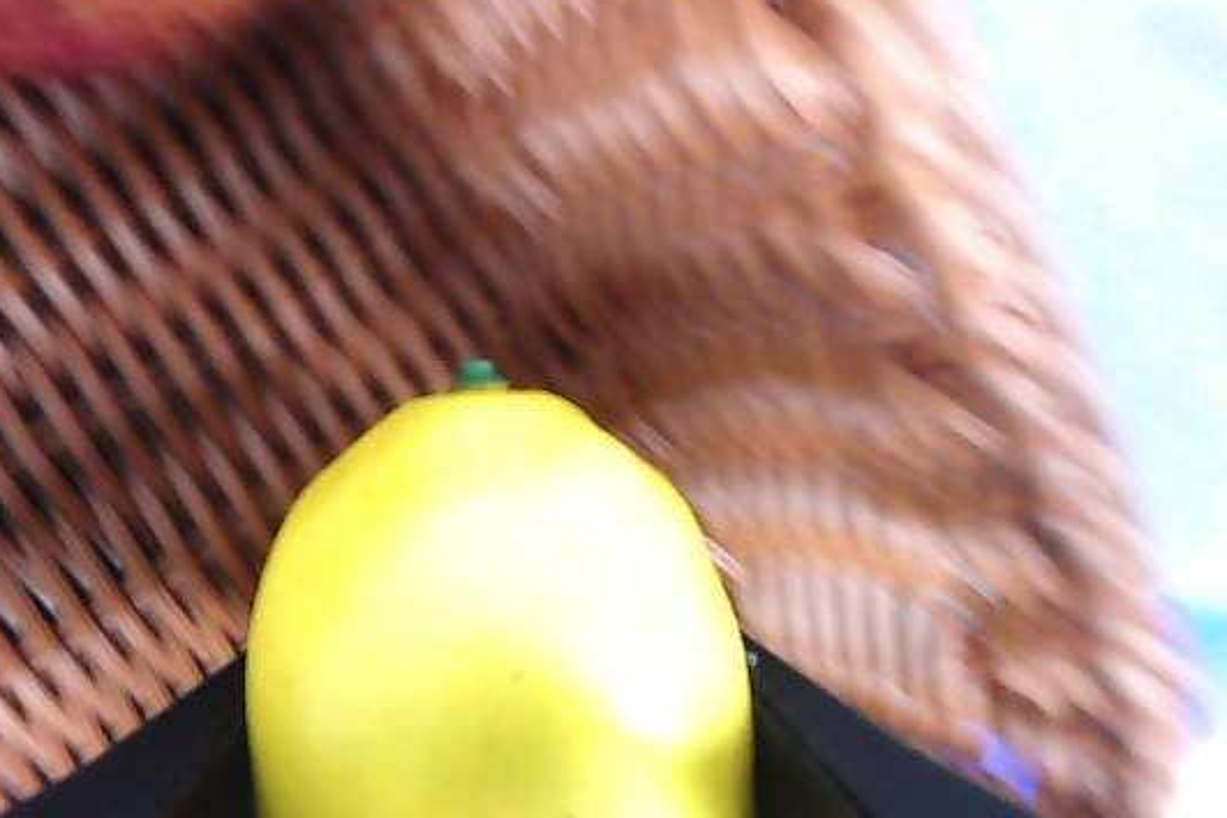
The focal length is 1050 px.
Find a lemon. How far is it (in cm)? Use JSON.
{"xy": [500, 685], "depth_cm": 8.8}
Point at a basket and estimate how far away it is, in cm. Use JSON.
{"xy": [655, 149], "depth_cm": 12.4}
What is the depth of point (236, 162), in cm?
14.6
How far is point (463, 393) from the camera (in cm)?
10.7
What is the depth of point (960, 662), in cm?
13.9
